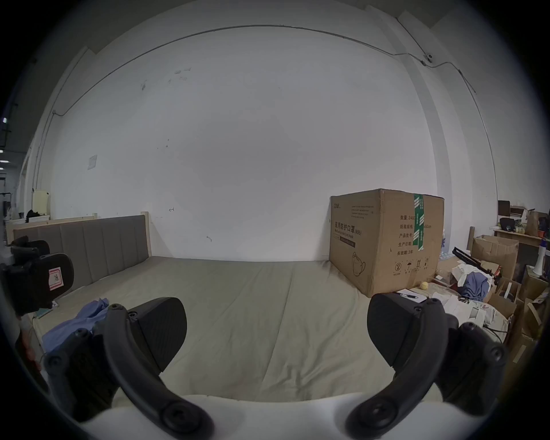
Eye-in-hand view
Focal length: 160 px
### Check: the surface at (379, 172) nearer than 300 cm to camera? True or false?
True

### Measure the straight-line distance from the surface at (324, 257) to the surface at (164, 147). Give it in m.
1.618 m

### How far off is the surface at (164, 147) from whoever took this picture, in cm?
109.5 cm

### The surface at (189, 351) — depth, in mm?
317 mm

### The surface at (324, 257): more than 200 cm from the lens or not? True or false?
False

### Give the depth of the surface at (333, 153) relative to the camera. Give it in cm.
116.3 cm

